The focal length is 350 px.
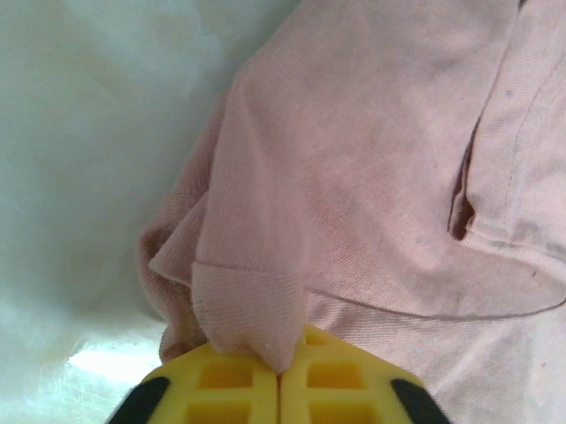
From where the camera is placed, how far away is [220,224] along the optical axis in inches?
3.11

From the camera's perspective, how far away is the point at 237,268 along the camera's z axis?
76mm

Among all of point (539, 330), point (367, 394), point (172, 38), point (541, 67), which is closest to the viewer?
point (367, 394)

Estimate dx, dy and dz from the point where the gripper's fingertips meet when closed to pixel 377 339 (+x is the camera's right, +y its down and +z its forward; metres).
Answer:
(0.032, 0.006, 0.019)

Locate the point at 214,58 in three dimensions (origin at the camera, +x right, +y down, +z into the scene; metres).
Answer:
(-0.016, -0.040, 0.089)

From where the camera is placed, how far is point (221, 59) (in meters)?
0.090

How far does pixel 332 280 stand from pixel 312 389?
0.046 m

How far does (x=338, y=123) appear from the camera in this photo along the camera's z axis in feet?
0.318

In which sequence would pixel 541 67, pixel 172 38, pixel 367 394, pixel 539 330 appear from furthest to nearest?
1. pixel 539 330
2. pixel 541 67
3. pixel 172 38
4. pixel 367 394

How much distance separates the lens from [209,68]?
8.9 centimetres

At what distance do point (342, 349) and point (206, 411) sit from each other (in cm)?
3.1

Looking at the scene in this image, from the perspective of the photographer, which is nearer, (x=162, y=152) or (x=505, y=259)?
(x=162, y=152)

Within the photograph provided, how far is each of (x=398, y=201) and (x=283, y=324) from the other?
5.7 centimetres

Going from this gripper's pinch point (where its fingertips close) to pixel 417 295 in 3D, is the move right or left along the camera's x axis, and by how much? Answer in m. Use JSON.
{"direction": "right", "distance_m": 0.047}

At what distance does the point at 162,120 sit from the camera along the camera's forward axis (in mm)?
87

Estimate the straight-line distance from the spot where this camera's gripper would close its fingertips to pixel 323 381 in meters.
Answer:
0.022

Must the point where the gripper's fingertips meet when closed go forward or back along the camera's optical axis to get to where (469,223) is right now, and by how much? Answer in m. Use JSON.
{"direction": "forward", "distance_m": 0.025}

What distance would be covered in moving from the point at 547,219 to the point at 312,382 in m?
0.121

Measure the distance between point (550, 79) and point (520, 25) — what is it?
0.023 m

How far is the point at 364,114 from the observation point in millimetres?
99

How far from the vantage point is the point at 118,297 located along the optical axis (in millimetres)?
93

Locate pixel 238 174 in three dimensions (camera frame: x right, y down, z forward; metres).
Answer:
(-0.009, -0.010, 0.082)

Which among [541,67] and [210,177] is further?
[541,67]

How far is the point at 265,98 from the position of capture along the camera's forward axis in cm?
8.7

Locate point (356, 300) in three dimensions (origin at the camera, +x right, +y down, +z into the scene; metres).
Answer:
(0.025, 0.027, 0.108)

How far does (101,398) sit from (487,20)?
0.531 feet

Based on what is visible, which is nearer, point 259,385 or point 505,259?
point 259,385
